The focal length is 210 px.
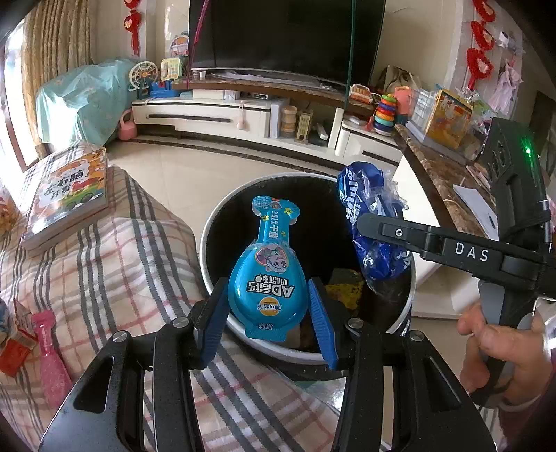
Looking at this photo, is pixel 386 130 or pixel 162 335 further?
pixel 386 130

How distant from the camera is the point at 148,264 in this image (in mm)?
159

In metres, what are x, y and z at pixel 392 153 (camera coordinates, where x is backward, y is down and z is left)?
(-0.993, -0.416, -0.693)

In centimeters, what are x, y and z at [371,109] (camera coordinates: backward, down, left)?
(-92.1, -64.3, -56.2)

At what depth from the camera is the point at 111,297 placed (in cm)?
14.2

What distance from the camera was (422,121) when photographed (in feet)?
1.891

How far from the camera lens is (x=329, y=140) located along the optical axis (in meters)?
1.167

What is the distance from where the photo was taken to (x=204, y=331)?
2.87 inches

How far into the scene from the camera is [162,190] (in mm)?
1020

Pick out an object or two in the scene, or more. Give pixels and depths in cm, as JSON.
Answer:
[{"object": "wrapper", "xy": [377, 255], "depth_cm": 14.3}]

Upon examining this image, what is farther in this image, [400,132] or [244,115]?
[244,115]

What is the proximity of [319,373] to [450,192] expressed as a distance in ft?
1.771

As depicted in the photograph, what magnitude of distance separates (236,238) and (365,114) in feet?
3.648

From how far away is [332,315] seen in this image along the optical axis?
0.084m

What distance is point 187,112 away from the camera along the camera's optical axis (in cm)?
119.9

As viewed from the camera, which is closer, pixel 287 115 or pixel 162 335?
pixel 162 335

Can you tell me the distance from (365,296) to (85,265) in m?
0.310

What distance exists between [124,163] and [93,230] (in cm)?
132.4
